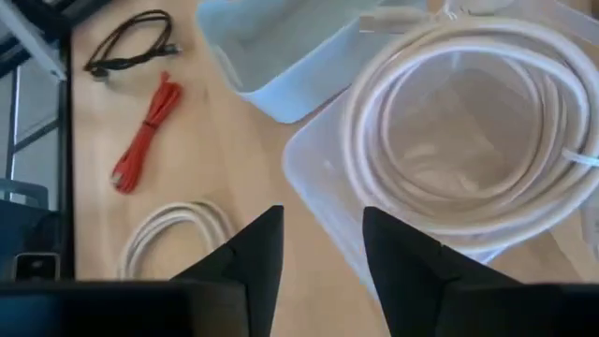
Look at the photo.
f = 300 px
Q1. Does the photo show a cream-white coil? Reply YES or NO.
A1. YES.

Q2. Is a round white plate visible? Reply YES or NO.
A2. NO.

